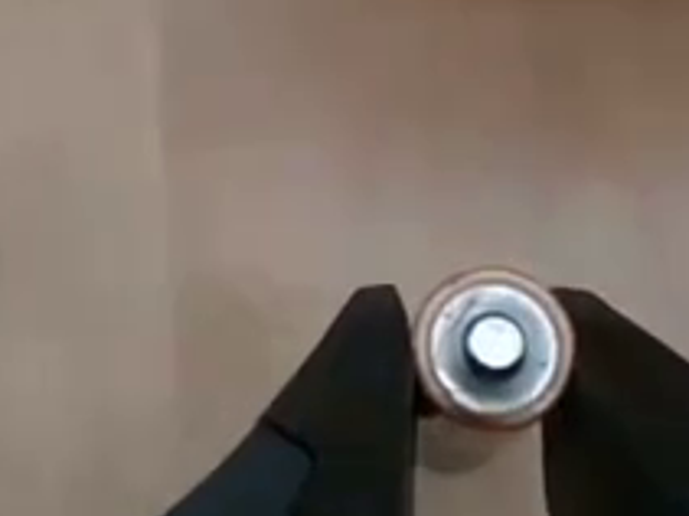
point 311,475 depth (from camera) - 3 in.
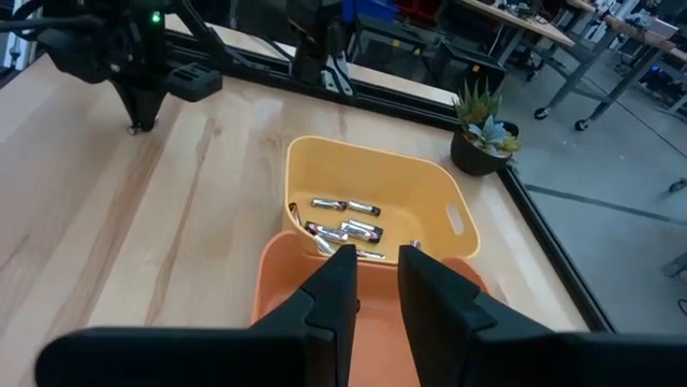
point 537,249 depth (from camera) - 20 in.
